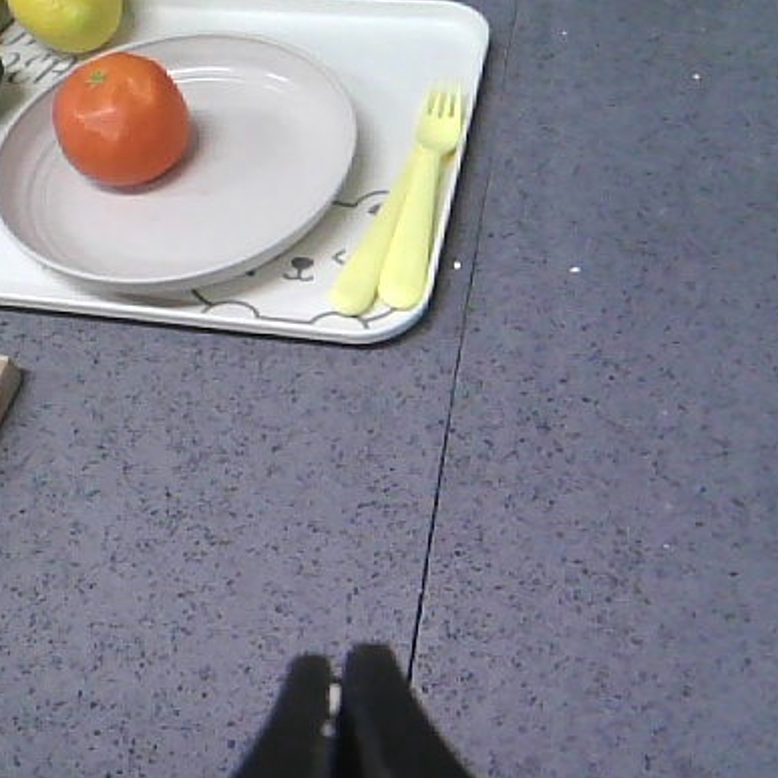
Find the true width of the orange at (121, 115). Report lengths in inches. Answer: 2.7 inches
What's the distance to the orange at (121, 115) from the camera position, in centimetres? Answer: 50.8 centimetres
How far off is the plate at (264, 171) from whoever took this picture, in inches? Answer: 21.8 inches
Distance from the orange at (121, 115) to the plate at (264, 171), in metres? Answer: 0.084 metres
